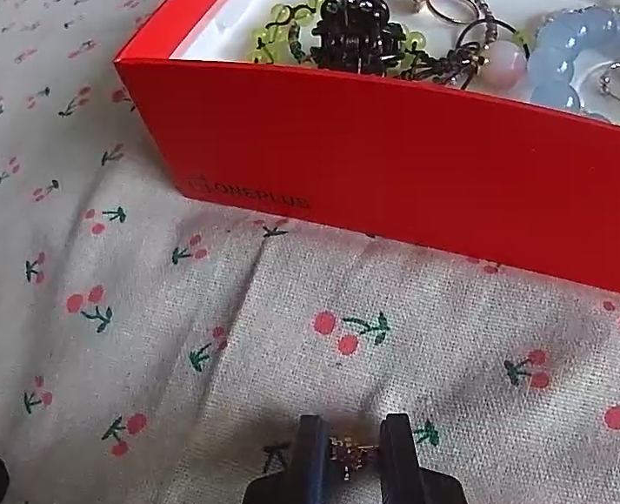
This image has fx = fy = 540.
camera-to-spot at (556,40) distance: 12 cm
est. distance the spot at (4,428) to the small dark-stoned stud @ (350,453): 11 cm
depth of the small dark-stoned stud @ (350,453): 12 cm
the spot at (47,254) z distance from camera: 17 cm
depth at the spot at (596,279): 13 cm
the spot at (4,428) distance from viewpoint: 14 cm
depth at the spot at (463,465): 11 cm
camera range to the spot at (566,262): 13 cm
